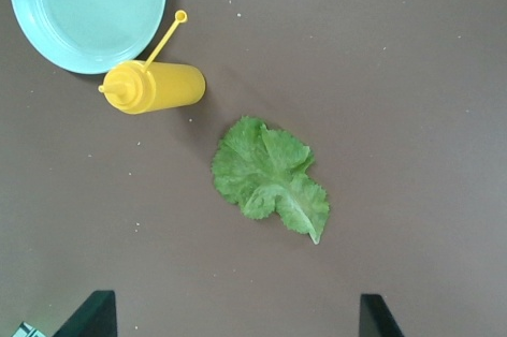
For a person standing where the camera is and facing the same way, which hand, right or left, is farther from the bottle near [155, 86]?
right

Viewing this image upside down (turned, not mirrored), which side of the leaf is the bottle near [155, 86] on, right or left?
right

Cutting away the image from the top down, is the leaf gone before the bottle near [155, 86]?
no

